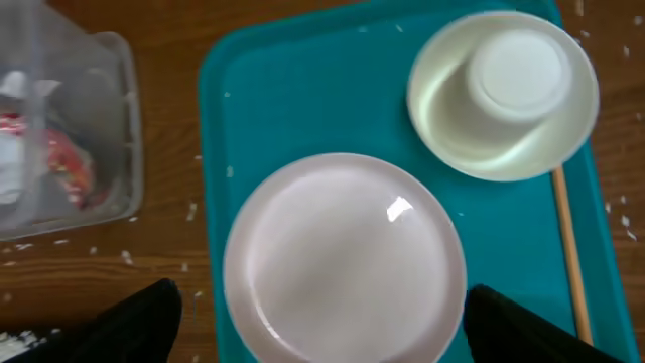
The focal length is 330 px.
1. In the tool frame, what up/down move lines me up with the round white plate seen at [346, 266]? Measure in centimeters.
down 10.5 cm
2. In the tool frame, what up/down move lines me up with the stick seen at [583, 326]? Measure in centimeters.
down 12.6 cm
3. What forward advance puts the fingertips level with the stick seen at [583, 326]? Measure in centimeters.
9.6 cm
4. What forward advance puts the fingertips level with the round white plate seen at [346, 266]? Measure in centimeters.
13.7 cm
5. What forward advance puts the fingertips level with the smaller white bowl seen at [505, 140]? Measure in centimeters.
12.6 cm
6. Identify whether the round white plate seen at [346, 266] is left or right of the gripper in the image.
right
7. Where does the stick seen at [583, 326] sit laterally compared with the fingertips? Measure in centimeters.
right 19.0 cm
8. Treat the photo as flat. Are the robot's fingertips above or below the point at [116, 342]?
above
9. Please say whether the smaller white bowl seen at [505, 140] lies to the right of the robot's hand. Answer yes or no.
yes
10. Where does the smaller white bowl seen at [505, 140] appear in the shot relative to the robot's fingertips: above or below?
above
